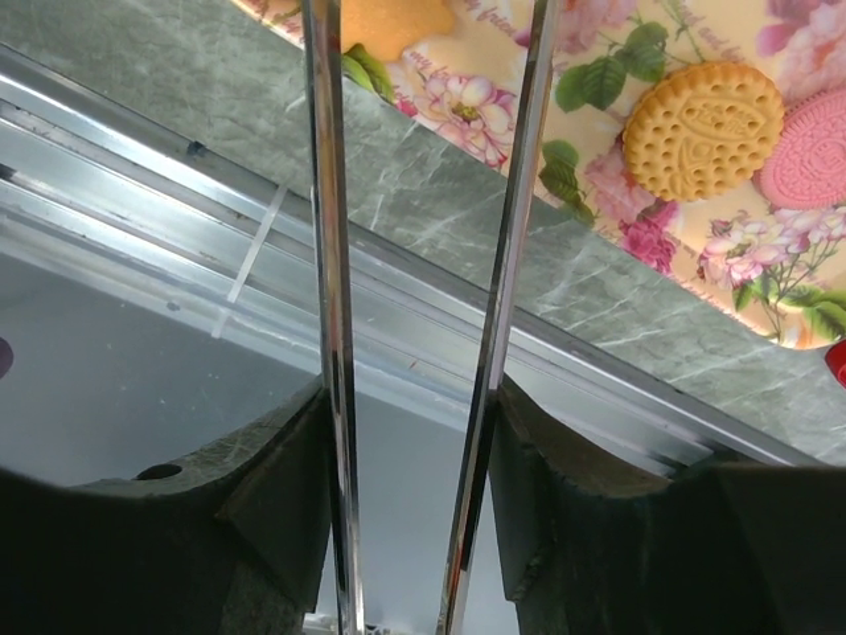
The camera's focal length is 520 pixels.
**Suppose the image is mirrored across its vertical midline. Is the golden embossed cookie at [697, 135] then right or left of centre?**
Left.

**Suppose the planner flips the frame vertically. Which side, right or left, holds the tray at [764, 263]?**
Right.

